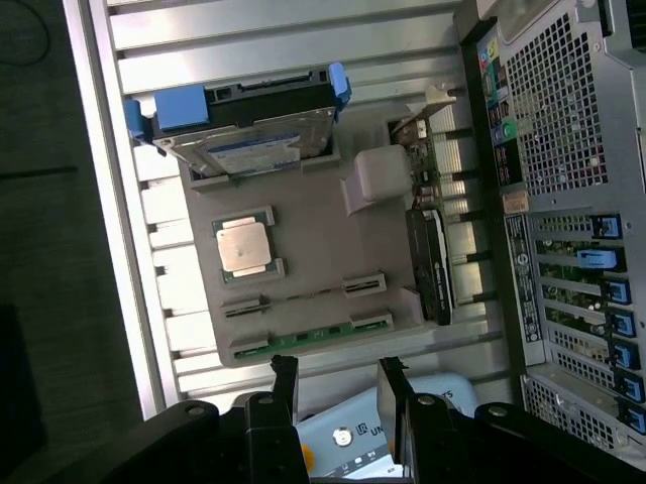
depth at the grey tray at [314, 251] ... 36.5 centimetres
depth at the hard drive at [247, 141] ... 24.6 centimetres
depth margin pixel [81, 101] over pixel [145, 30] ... 82.0 centimetres
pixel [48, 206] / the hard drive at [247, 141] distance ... 121.5 centimetres
